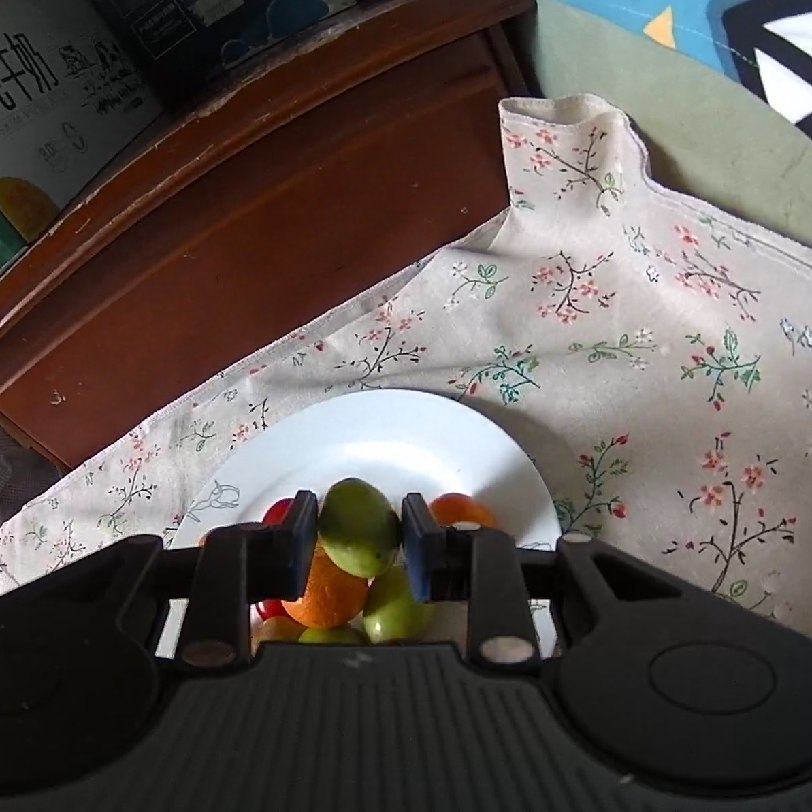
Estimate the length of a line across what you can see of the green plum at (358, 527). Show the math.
Real size ≈ 2.2 cm
Endpoints: (329, 557), (386, 500)
Size in pixels = √((386 − 329)² + (557 − 500)²) = 81 px
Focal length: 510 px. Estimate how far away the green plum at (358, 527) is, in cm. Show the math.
Depth = focal length × real size / size in pixels = 510 × 2.2 / 81 = 13.9 cm
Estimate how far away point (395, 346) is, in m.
0.296
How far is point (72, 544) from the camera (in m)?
0.333
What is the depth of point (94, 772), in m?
0.033
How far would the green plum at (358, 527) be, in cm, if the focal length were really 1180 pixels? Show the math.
Depth = focal length × real size / size in pixels = 1180 × 2.2 / 81 = 32.0 cm
